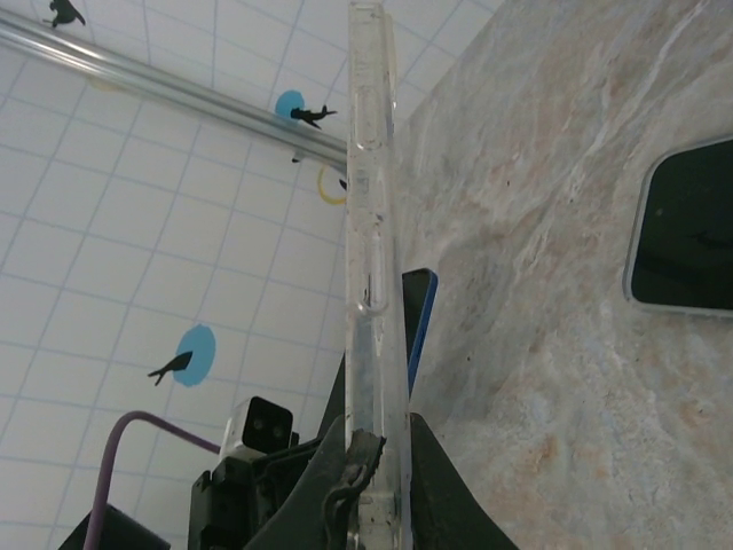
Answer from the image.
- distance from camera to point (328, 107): 68 cm
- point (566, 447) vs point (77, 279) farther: point (77, 279)
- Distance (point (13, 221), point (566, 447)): 67 cm
